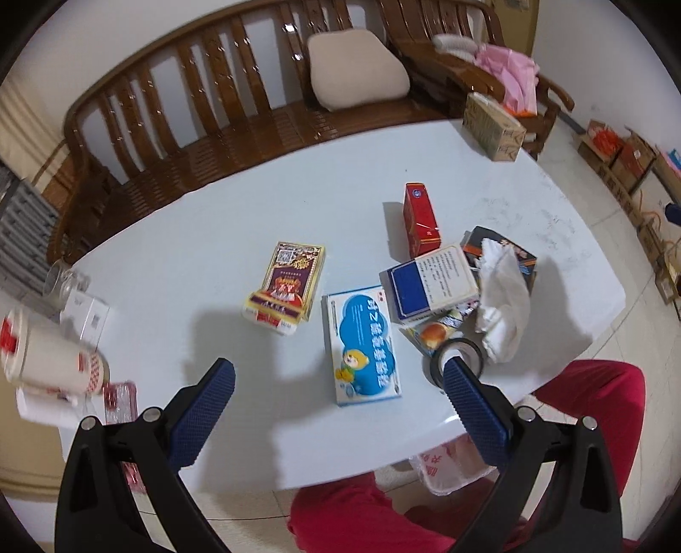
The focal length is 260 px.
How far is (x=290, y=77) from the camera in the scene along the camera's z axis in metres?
0.894

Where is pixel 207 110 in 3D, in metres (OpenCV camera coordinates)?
(-0.574, -0.768, 0.843)

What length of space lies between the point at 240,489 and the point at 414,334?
256 millimetres

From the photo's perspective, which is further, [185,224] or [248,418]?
[185,224]

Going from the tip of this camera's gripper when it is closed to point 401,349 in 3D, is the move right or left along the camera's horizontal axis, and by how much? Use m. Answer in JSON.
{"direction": "right", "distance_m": 0.065}

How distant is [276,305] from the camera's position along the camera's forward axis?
0.255 m

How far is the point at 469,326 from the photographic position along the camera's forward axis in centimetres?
25.8

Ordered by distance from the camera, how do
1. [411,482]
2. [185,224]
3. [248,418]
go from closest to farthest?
[248,418], [185,224], [411,482]

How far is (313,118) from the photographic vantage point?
870 millimetres

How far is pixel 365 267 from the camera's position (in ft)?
0.989

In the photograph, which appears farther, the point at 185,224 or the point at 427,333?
the point at 185,224

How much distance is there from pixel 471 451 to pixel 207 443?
60.3 cm

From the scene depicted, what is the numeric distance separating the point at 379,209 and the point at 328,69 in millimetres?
833

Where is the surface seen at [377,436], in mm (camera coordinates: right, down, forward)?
(38, 147, 224)

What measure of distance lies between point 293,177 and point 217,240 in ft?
0.503

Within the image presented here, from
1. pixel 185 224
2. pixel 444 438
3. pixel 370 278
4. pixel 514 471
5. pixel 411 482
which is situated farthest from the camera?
pixel 411 482

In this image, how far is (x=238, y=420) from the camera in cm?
24.1

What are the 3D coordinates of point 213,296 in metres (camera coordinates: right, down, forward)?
(-0.161, 0.014, 0.307)

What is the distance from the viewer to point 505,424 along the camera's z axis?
6.0 cm

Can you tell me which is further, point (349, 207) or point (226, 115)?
point (226, 115)

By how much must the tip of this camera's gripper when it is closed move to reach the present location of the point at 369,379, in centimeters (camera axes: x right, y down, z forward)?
(2.8, 5.1, 9.7)

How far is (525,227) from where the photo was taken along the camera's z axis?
30.1cm

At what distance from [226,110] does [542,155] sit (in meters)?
1.777

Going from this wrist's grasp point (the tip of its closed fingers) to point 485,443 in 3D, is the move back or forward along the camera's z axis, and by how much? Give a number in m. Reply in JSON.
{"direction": "back", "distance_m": 0.065}

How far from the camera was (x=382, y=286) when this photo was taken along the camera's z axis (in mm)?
290

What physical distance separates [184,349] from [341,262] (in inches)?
8.93

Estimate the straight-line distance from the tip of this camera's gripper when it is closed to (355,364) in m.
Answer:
0.112
